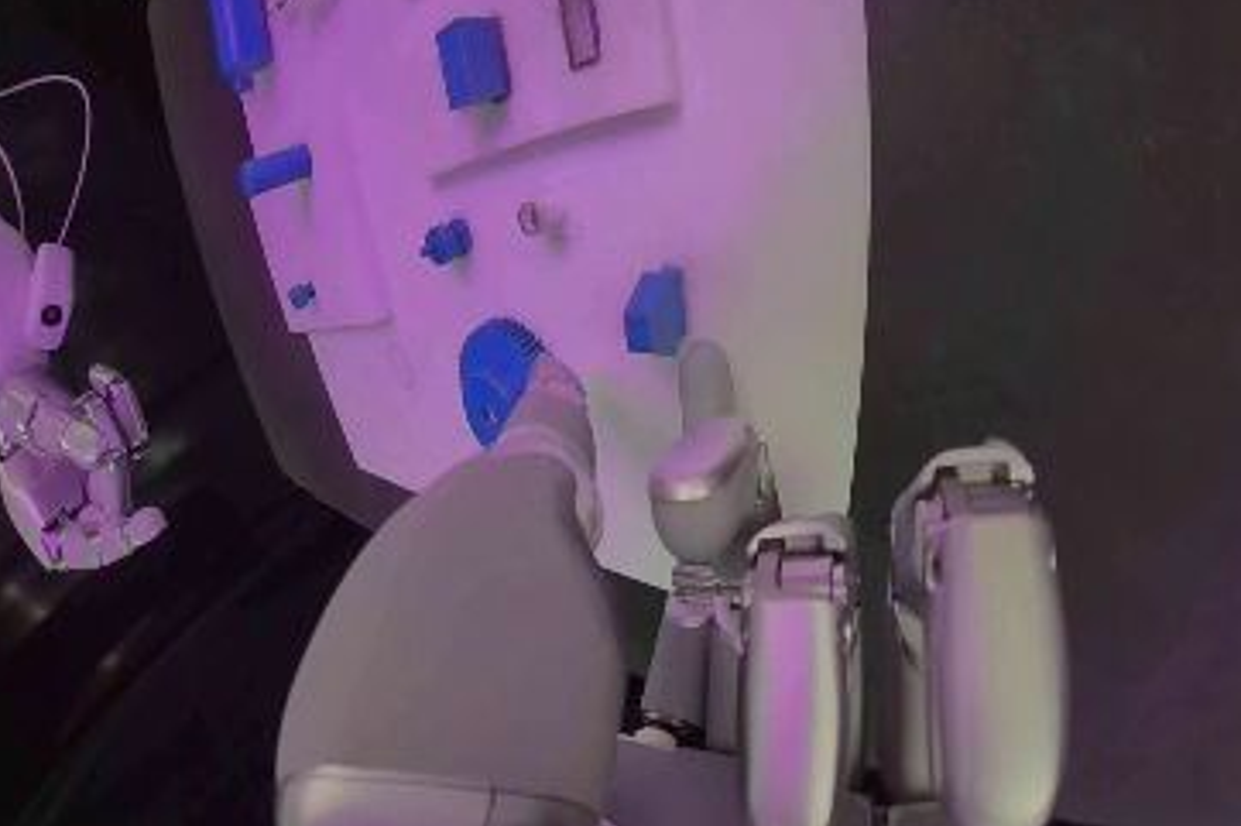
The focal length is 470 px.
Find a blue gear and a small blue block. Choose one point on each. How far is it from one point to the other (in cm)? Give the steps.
Blue gear: pixel (498, 354), depth ≈ 18.7 cm
Small blue block: pixel (653, 320), depth ≈ 13.1 cm
Offset across the image ≈ 6.1 cm
Depth offset = 18.7 - 13.1 = 5.6 cm
Distance = √(offset across the image² + depth offset²) = √(6.1² + 5.6²) = 8.3 cm
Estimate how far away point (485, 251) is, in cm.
18.1
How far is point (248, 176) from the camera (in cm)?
16.9
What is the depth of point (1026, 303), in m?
0.094
